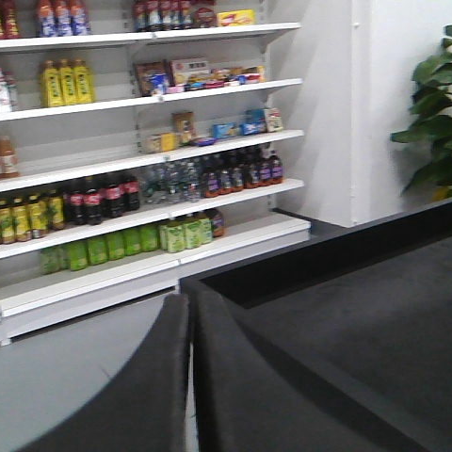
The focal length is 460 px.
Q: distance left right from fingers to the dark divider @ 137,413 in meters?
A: left 0.008 metres
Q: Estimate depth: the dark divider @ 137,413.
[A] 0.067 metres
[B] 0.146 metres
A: [A]
